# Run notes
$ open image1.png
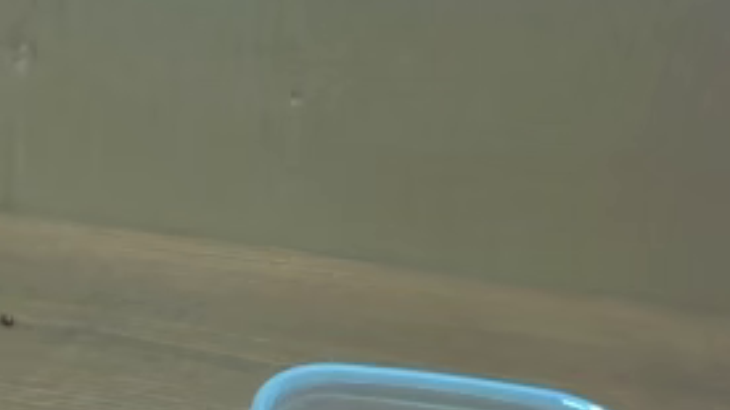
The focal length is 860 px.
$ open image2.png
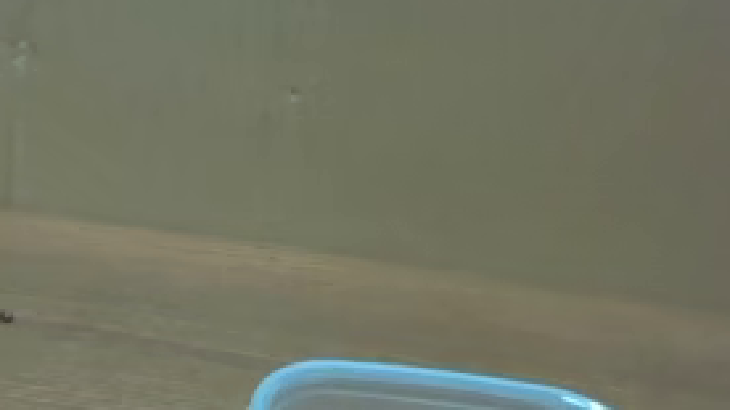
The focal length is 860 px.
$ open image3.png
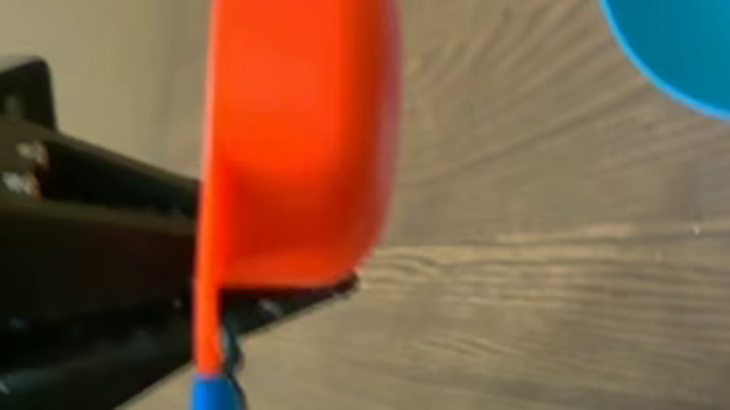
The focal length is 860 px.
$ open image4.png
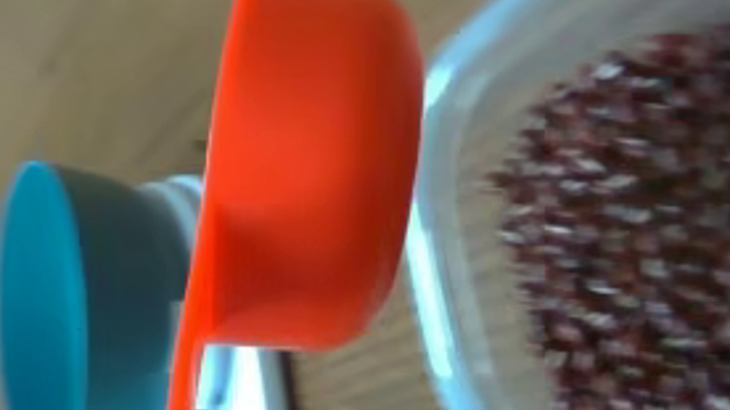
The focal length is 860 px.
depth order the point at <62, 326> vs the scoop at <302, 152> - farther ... the point at <62, 326>
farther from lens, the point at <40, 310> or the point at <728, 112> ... the point at <40, 310>
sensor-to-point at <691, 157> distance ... 20.4cm
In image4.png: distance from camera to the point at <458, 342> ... 22.2cm
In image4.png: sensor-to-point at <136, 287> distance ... 37.6cm
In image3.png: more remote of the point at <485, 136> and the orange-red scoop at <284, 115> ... the point at <485, 136>
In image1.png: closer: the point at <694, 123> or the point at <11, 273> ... the point at <11, 273>
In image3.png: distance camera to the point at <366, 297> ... 55.3cm
